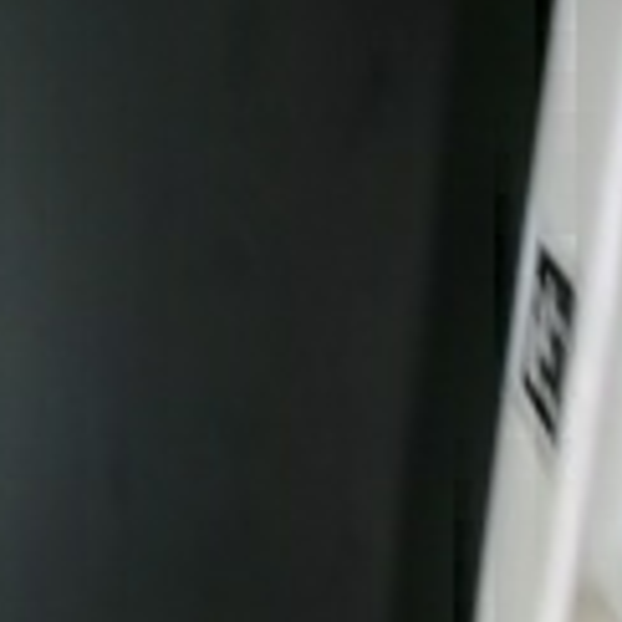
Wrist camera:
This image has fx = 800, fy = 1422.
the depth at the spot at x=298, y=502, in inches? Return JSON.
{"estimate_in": 8}
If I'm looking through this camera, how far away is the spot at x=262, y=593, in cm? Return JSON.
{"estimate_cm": 21}
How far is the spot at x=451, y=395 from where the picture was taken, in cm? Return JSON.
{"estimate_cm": 21}
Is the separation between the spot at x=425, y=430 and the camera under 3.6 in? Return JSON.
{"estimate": false}
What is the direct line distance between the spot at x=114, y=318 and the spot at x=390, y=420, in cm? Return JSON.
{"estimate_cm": 7}
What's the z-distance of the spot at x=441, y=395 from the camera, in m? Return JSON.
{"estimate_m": 0.21}
